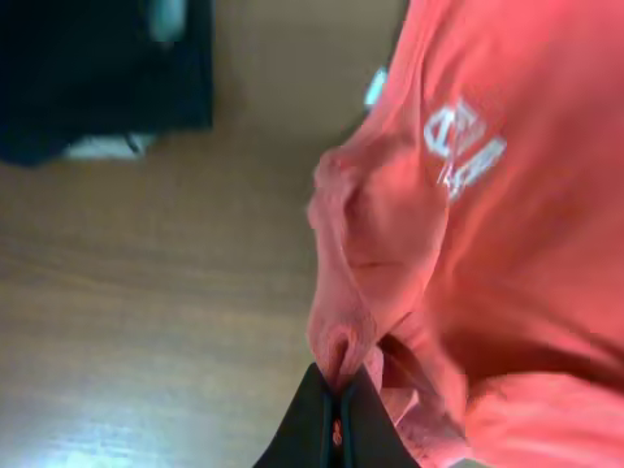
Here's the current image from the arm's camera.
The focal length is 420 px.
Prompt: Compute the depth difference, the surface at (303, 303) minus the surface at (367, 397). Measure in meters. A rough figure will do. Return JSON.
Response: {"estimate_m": 0.29}

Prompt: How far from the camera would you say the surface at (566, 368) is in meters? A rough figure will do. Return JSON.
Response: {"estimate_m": 0.32}

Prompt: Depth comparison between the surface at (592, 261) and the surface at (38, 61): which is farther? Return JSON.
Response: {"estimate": "surface at (38, 61)"}

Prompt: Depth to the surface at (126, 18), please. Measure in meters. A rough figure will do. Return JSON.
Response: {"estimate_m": 0.38}

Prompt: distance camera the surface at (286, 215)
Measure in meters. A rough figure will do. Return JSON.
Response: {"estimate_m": 0.38}

